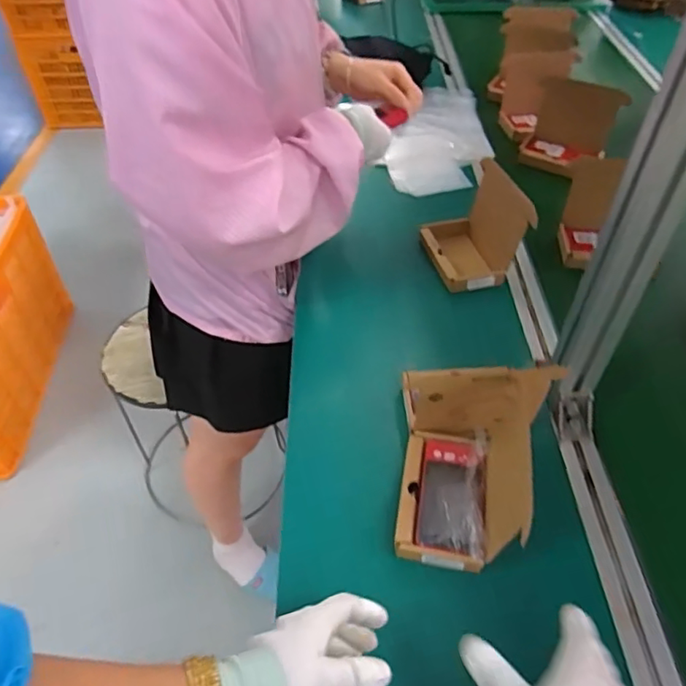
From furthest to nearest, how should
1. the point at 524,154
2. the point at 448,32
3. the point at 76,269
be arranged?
the point at 76,269, the point at 448,32, the point at 524,154

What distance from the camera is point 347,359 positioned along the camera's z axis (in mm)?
832

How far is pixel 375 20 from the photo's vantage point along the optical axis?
1.806 metres

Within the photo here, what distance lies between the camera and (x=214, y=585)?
4.545 feet

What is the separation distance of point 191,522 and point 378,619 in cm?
113.4

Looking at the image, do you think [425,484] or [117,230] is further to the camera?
[117,230]

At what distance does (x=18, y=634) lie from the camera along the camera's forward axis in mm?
350

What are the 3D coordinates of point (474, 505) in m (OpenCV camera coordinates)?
(0.131, 0.161, 0.573)

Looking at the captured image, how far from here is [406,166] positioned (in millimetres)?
1079

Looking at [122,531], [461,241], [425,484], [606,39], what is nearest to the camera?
[425,484]

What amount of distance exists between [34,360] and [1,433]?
241 mm

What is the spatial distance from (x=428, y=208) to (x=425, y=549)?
2.067ft

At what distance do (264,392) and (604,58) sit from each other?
5.970ft

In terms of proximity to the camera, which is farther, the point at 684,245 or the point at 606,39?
the point at 606,39

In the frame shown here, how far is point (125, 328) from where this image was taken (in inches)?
48.93

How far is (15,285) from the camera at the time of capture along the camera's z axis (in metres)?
1.567

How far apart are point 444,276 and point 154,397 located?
61.5 cm

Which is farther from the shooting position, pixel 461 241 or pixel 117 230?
pixel 117 230

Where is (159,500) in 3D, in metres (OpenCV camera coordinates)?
(-0.484, 0.414, 1.522)

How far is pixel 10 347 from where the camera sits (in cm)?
154.7

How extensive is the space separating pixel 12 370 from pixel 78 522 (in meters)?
0.442

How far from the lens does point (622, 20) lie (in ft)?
6.092

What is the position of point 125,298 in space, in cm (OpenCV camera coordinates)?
(-80.8, -16.7, 215.0)
